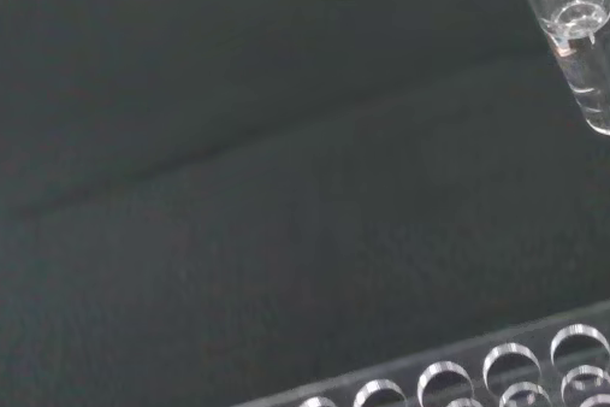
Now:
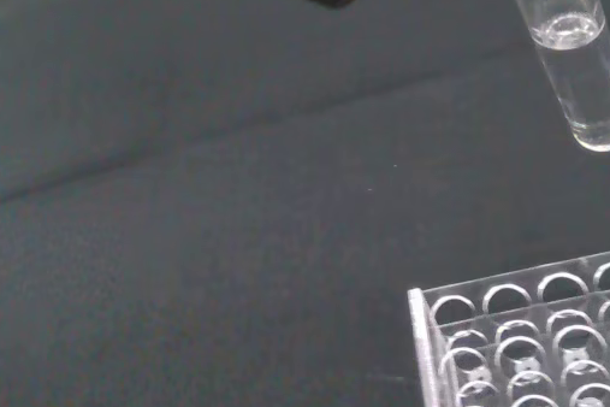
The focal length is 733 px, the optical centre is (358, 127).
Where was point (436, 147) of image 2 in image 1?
[259, 218]
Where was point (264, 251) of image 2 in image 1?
[62, 351]
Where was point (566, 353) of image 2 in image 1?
out of view
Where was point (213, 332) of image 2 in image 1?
out of view
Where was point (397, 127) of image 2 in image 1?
[222, 194]
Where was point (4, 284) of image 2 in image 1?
out of view
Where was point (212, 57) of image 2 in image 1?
[42, 119]
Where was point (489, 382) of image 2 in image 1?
out of view
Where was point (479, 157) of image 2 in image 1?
[302, 228]
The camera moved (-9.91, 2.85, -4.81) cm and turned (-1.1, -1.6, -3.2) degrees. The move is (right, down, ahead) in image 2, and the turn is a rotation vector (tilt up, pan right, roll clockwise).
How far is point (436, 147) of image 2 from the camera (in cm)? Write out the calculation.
In image 1: (259, 218)
Lens distortion: small
With the camera's turn undone = (259, 218) rotated by (1.1, 1.6, 3.2) degrees = (275, 198)
Disparity in x = 275 - 436 = -161 px
Pixels from centre = 275 - 358 = -83 px
Depth = (focal length × move right - pixels from centre × move ahead) / disparity = (733 × (-9.91) - (-83) × (-4.81)) / (-161) = (-7264.03 - 399.23) / (-161) = -7663.26 / (-161) = 47.6 cm
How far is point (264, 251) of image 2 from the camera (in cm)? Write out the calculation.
In image 1: (62, 351)
Lens distortion: small
With the camera's turn undone = (62, 351) rotated by (1.1, 1.6, 3.2) degrees = (76, 317)
Disparity in x = 76 - 264 = -188 px
Pixels from centre = 76 - 358 = -282 px
Depth = (focal length × move right - pixels from centre × move ahead) / disparity = (733 × (-9.91) - (-282) × (-4.81)) / (-188) = (-7264.03 - 1356.42) / (-188) = -8620.45 / (-188) = 45.9 cm
